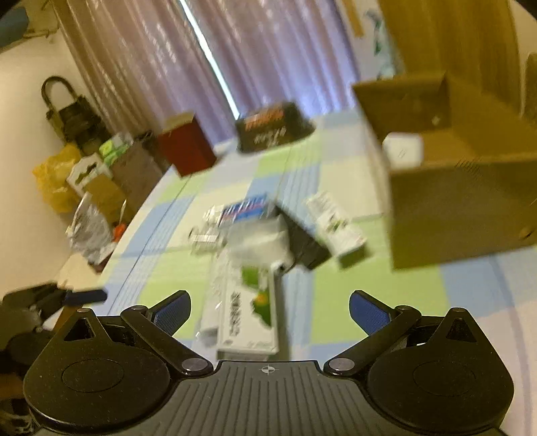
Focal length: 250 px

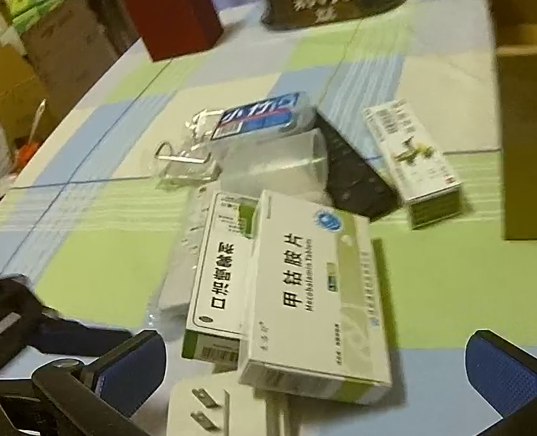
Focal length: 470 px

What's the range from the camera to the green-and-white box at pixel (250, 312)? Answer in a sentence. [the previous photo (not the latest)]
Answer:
It's about 0.231 metres away.
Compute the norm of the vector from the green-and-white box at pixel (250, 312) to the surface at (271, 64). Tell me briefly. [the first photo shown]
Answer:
1.466 metres or so.
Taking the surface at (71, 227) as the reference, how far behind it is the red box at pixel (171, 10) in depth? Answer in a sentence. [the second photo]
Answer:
The gap is 0.176 metres.
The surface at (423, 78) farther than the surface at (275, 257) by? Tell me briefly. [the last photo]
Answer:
Close to 0.186 metres.
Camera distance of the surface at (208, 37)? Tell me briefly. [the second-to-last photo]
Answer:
Depth: 1.125 metres.
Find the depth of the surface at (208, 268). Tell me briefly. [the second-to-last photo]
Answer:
Maybe 0.367 metres.
